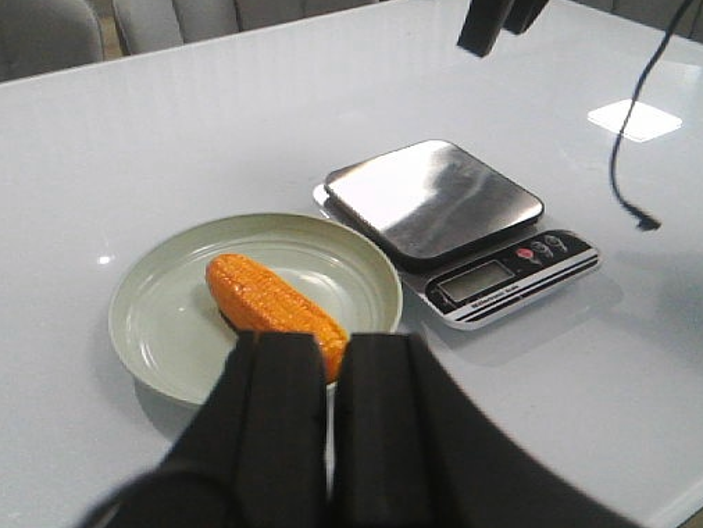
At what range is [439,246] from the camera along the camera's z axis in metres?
0.50

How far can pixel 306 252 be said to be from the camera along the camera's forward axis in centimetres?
53.4

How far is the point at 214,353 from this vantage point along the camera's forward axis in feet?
1.49

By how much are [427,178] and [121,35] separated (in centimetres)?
71.0

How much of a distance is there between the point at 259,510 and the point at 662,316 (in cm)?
48.1

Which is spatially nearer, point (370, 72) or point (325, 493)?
point (325, 493)

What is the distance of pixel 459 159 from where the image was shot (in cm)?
59.5

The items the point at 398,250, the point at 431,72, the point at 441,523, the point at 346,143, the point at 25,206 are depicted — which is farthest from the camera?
the point at 431,72

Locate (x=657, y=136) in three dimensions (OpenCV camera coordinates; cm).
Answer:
(31.3, -13.1, 70.5)

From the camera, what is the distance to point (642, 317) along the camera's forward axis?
496 millimetres

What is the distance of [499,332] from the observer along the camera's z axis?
1.579 ft

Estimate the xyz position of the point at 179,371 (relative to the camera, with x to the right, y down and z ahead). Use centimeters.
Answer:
(-11.1, 6.9, 44.2)

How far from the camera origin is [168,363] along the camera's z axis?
17.58 inches

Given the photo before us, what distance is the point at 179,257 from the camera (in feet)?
1.70

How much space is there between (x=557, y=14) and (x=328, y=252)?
2.206 ft

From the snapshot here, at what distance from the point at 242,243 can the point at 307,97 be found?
0.30 meters

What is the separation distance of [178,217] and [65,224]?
9.6 cm

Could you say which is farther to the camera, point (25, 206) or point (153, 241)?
point (25, 206)

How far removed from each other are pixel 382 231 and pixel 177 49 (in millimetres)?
540

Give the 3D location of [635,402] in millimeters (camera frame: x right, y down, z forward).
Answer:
(176, 85, 437)

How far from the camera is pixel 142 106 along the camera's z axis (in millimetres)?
766

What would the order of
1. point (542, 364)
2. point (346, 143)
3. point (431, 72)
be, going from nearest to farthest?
point (542, 364) → point (346, 143) → point (431, 72)
